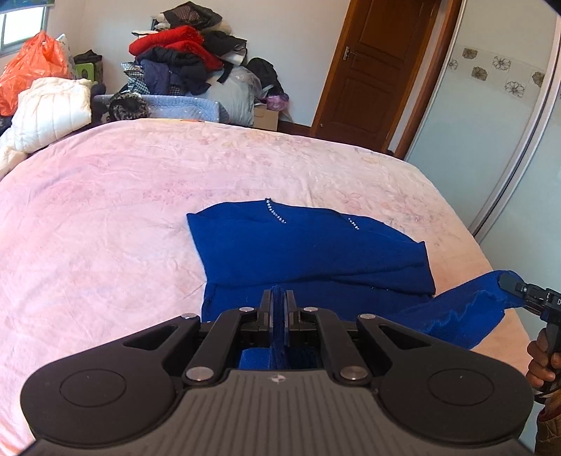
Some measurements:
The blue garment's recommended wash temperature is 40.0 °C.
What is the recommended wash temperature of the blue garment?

40.0 °C

Distance, the blue sweater at x=309, y=253 to the pink bed at x=105, y=210?

37.3 cm

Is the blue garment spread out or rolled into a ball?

Spread out

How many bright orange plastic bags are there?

One

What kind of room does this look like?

A bedroom

